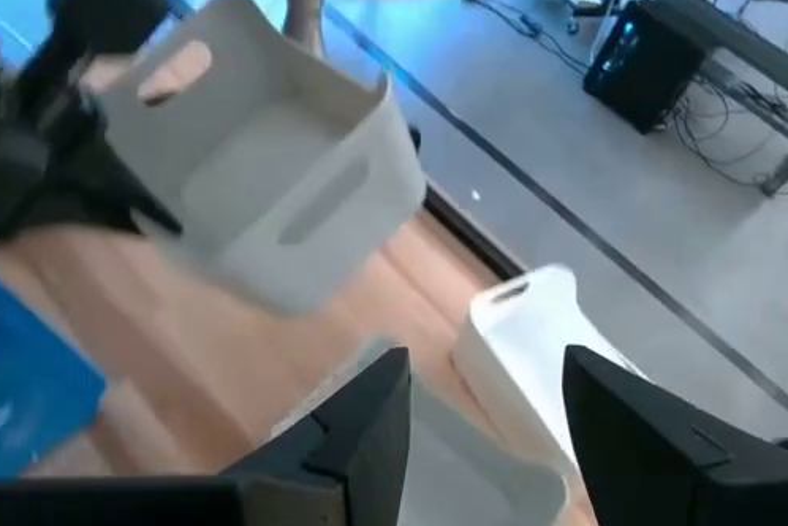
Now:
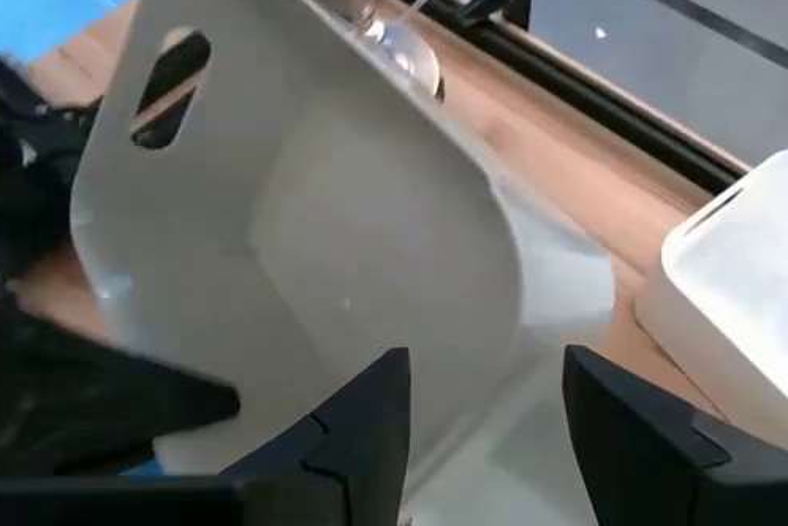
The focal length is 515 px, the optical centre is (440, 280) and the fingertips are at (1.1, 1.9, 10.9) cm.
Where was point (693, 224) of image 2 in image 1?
[490, 299]
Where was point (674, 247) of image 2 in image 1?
[483, 317]
